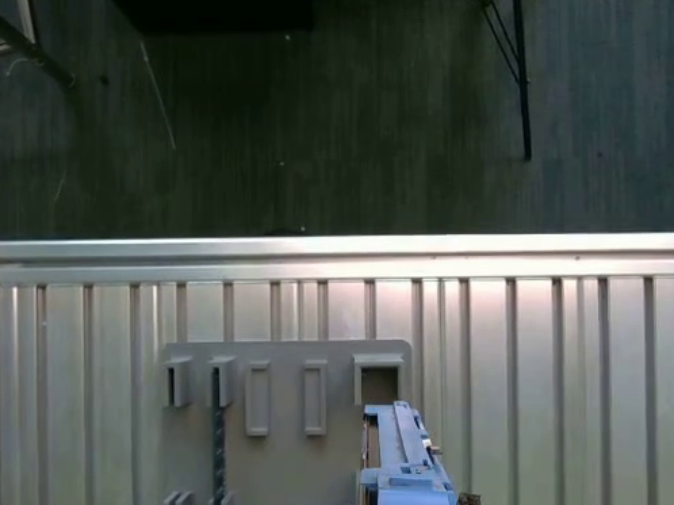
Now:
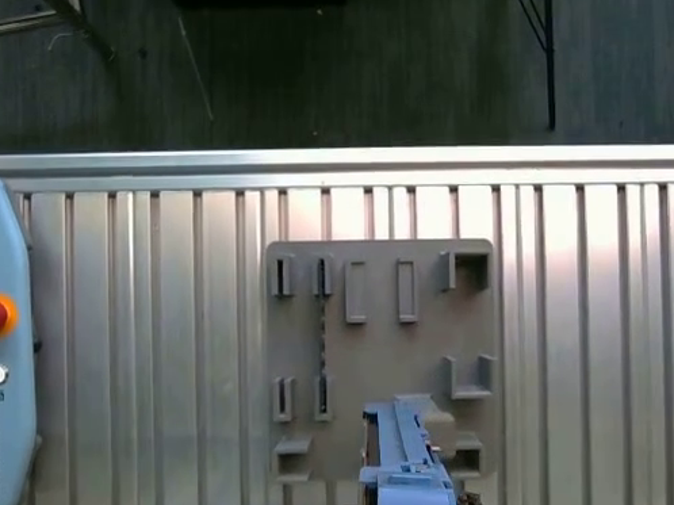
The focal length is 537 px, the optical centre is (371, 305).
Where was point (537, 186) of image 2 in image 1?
[464, 279]
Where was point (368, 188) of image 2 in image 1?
[275, 282]
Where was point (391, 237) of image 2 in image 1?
[299, 338]
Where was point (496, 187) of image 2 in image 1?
[417, 281]
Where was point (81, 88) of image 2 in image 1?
[40, 116]
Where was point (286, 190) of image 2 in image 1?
[185, 283]
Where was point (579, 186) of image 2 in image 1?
[510, 279]
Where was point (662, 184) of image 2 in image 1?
[602, 278]
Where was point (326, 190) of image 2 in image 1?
[229, 283]
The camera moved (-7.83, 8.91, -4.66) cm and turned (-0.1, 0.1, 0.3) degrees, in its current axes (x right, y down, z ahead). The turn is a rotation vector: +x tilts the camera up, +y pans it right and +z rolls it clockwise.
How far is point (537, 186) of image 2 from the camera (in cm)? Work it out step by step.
In image 1: (464, 279)
Lens distortion: small
Without the rotation = (464, 279) rotated by (0.1, -0.1, -0.3) degrees = (463, 278)
Disparity in y = 278 - 186 = 92 px
Pixels from centre = 278 - 305 = -27 px
Depth = (focal length * move down - pixels from centre * move ahead) / disparity = (537 * 8.91 - (-27) * (-4.66)) / 92 = (4784.67 - 125.82) / 92 = 4658.85 / 92 = 50.6 cm
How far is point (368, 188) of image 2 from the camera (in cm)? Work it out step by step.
In image 1: (275, 282)
Lens distortion: small
Without the rotation = (275, 282) rotated by (0.1, -0.1, -0.3) degrees = (274, 282)
Disparity in x = 274 - 368 = -94 px
Pixels from centre = 274 - 371 = -97 px
Depth = (focal length * move right - pixels from centre * move ahead) / disparity = (537 * (-7.83) - (-97) * (-4.66)) / (-94) = (-4204.71 - 452.02) / (-94) = -4656.73 / (-94) = 49.5 cm
